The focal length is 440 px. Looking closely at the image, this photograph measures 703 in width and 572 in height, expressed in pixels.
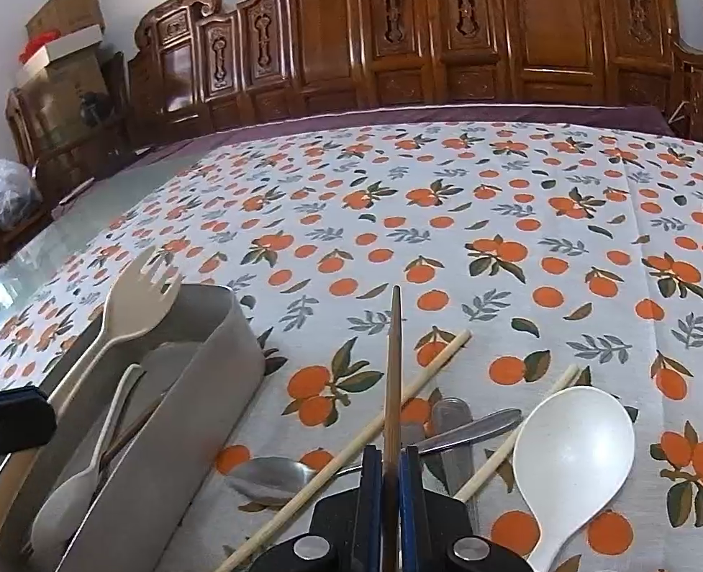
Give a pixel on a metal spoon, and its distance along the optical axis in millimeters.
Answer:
(270,479), 205 millimeters

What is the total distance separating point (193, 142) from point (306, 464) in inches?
64.30

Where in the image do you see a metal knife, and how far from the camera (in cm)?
[471,428], 20.1 cm

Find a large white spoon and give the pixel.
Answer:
(571, 450)

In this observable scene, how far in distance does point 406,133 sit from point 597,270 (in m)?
0.41

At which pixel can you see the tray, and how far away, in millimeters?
(219, 385), 225 millimeters

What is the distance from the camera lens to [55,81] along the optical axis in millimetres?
1517

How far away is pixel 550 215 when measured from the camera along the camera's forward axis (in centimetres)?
35.1

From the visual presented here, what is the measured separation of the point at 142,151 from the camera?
5.687 feet

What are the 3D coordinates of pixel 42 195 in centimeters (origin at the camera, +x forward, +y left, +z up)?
(152.6, 131.3, 43.4)

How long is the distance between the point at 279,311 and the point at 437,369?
0.13 m

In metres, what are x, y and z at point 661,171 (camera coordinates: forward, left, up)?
(0.397, -0.339, 0.143)

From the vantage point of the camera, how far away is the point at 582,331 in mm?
236

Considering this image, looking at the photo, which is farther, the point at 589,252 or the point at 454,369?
the point at 589,252

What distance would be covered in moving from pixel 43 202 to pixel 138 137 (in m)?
0.55

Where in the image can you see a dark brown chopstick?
[393,385]

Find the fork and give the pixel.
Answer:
[134, 312]

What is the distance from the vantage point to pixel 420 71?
120.5 centimetres

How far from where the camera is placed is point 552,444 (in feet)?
0.55

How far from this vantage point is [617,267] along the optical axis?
0.28 metres

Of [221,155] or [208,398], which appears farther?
[221,155]

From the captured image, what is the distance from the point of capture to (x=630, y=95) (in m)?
0.94

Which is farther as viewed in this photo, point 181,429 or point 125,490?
point 181,429
